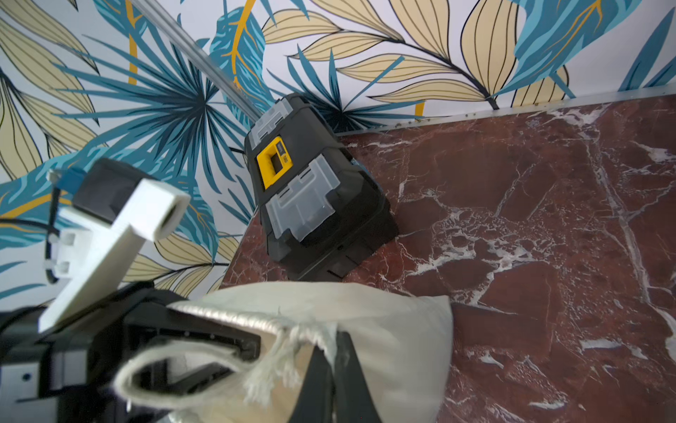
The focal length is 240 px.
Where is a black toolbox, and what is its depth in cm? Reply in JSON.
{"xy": [327, 222], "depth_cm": 35.7}
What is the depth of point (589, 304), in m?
0.288
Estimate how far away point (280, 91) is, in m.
0.678
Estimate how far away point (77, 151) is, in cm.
50.1
